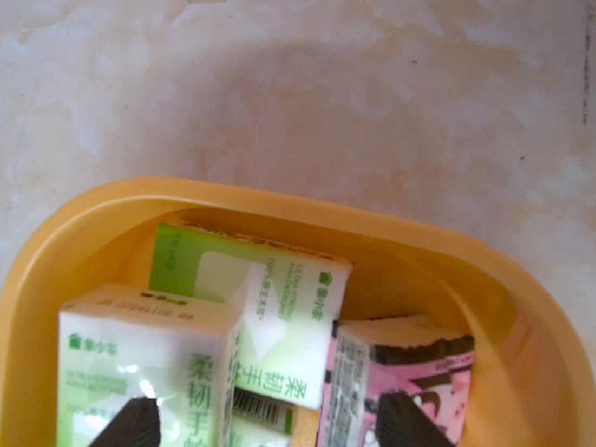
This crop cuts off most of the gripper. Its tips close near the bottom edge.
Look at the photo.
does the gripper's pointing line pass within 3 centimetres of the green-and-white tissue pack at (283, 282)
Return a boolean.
True
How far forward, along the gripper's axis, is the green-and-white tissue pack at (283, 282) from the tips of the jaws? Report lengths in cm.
About 4 centimetres.
